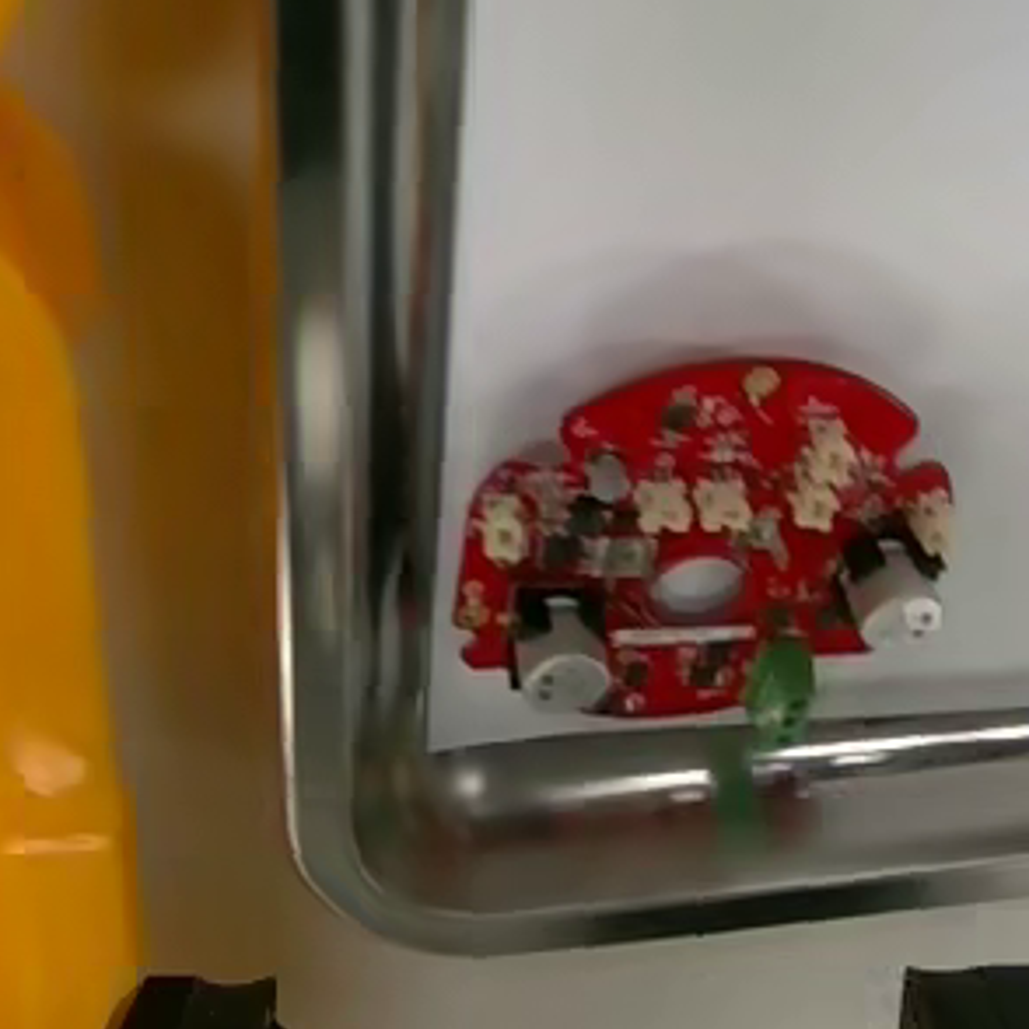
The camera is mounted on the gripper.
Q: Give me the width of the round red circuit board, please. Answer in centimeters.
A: About 8.5 cm.
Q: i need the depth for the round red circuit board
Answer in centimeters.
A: About 24.7 cm.
